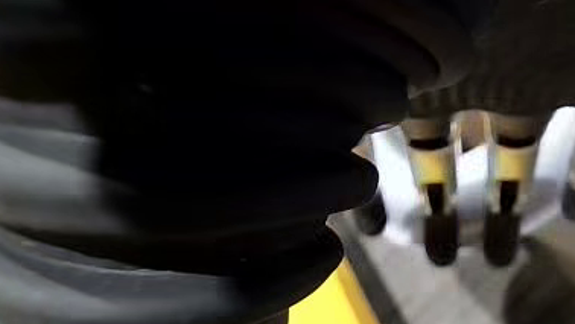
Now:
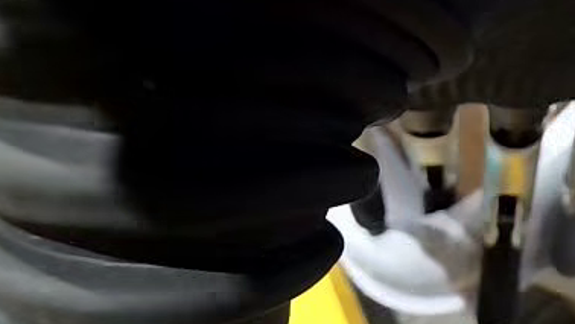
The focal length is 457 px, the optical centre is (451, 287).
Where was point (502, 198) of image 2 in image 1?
moved
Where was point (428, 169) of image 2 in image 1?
moved
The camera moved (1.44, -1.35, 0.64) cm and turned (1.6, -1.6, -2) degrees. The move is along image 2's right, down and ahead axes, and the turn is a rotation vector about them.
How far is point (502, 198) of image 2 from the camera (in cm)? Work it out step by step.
Same point in image 1: it moved, so can't triangulate
Depth ≈ 12.5 cm
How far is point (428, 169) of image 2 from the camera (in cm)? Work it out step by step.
Same point in image 1: it moved, so can't triangulate
Depth ≈ 14.3 cm
